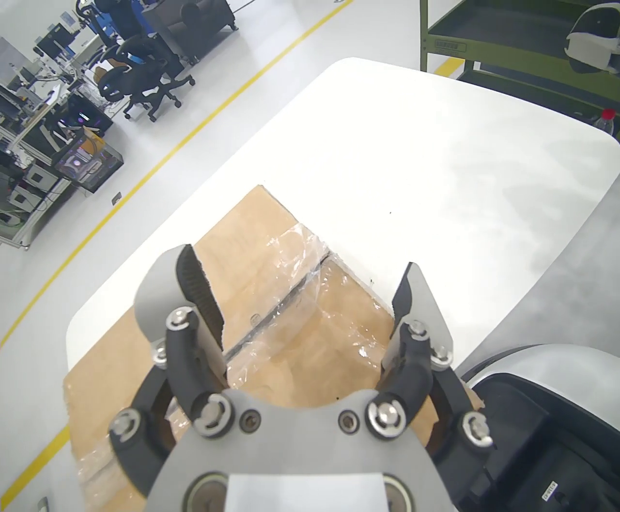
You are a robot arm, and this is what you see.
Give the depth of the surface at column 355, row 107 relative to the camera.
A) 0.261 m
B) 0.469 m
B)
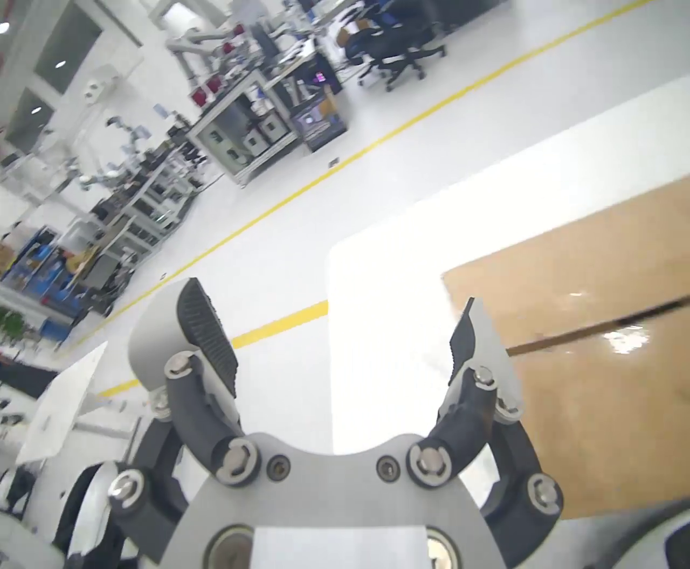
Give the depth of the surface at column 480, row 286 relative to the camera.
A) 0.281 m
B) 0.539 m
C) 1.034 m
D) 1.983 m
A)
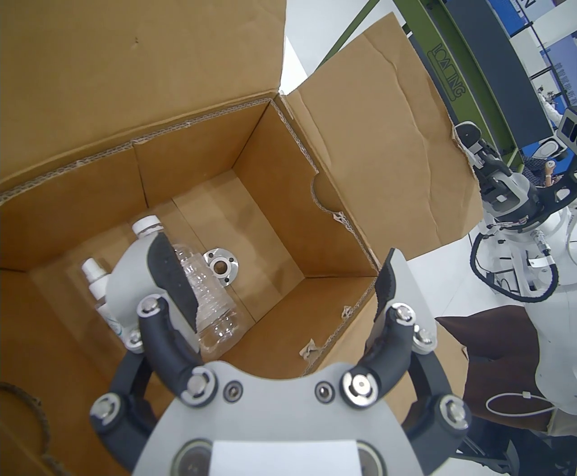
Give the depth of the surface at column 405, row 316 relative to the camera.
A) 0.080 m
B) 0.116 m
A)
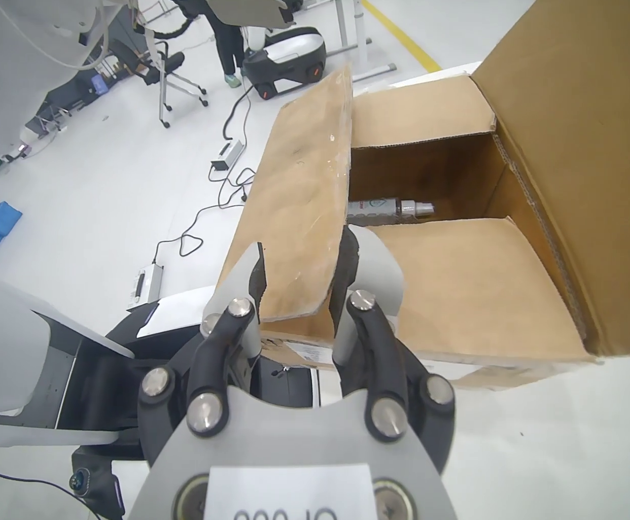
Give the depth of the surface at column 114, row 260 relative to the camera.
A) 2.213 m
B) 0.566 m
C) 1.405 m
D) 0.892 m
C)
